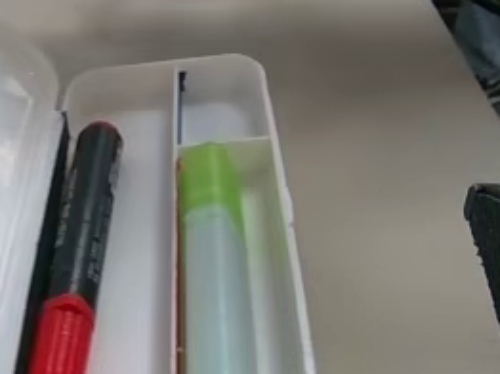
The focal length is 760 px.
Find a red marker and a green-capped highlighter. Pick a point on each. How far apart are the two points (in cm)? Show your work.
Red marker: pixel (77, 271), depth ≈ 23.4 cm
Green-capped highlighter: pixel (220, 311), depth ≈ 21.5 cm
Gap across the image ≈ 4.4 cm
Depth gap = 23.4 - 21.5 = 1.9 cm
Total distance = sqrt(gap across the image^2 + depth gap^2) = sqrt(4.4^2 + 1.9^2) = 4.8 cm
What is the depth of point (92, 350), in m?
0.233
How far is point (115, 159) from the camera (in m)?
0.281
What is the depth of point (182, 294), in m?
0.239
